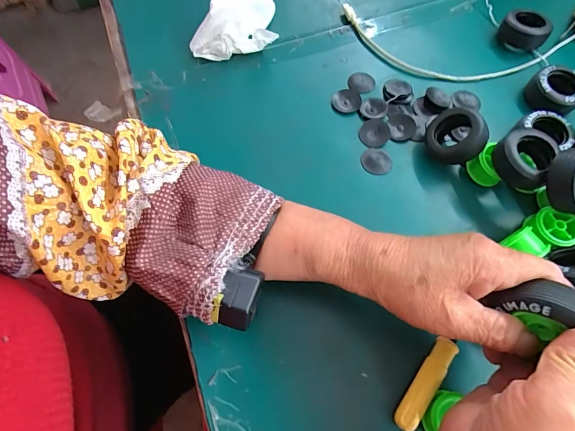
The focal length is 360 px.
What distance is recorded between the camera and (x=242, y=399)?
0.253m

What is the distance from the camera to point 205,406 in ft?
0.814

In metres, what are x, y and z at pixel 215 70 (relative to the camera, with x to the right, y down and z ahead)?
(-0.075, -0.152, 0.365)

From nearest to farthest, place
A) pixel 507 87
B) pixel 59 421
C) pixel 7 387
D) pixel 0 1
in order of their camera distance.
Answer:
pixel 7 387 < pixel 59 421 < pixel 507 87 < pixel 0 1

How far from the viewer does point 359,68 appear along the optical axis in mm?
372

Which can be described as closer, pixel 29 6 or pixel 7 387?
pixel 7 387

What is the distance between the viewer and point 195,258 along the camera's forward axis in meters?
0.212

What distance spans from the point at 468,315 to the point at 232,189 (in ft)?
0.522

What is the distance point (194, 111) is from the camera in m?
0.360

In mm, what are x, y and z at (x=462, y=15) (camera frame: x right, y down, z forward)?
(209, -240, 423)

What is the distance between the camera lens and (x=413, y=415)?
0.792 feet

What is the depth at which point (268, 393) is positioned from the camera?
25.7 centimetres

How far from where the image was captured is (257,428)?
24.9 cm

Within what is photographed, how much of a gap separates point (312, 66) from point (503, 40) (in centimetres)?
22.0

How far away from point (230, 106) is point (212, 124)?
30mm

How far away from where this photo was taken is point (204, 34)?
1.160 feet

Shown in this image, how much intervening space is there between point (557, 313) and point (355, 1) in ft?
1.280

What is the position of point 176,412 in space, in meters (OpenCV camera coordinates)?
(-0.247, 0.433, 0.802)

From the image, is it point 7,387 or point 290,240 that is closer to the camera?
point 7,387

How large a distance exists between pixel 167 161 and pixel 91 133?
0.164 feet

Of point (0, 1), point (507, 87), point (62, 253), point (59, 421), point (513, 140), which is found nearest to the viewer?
point (59, 421)

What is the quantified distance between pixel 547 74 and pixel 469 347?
0.889ft

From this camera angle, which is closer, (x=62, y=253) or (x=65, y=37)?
(x=62, y=253)
